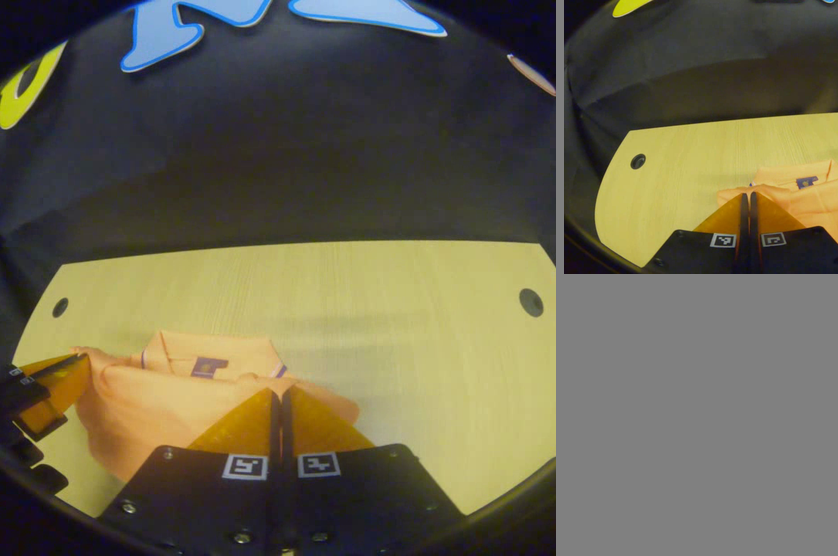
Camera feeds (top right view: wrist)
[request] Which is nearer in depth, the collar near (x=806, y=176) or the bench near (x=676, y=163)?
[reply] collar
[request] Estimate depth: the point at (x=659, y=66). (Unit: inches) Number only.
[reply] 12.9
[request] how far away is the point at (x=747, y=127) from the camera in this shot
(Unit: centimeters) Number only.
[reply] 37.8
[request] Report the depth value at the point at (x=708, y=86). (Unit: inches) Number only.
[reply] 13.7
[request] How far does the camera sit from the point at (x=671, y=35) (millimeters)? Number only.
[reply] 261
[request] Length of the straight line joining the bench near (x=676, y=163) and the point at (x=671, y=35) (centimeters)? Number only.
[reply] 35.7
